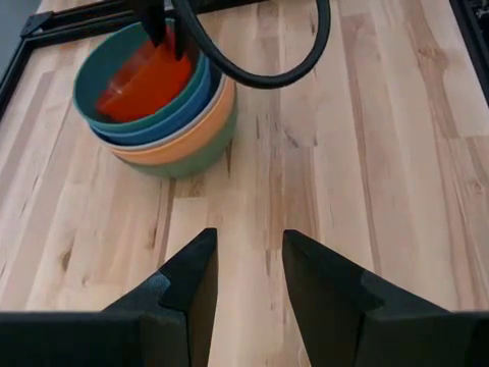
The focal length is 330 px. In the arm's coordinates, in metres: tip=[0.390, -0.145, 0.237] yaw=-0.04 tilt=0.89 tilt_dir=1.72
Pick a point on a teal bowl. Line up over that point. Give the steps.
Teal bowl: at (105, 60)
Where the gripper would land: (292, 328)
Error right in the picture ≈ -0.179 m
Error up in the picture ≈ 0.281 m
Picture right, in the arm's axes = (cos(yaw), sin(yaw)) = (cos(-0.04), sin(-0.04)) = (0.999, -0.040)
Picture up, in the arm's axes = (-sin(yaw), cos(yaw)) = (0.040, 0.999)
Move = error right * picture right + error up * picture up = -0.179 * (0.999, -0.040) + 0.281 * (0.040, 0.999) = (-0.168, 0.288) m
New position = tip + move = (0.390, -0.145) + (-0.168, 0.288) = (0.222, 0.143) m
Distance to move = sqrt((-0.168)^2 + 0.288^2) = 0.333 m
Lined up to begin with (within 0.02 m)? 0.333 >= 0.02, so no
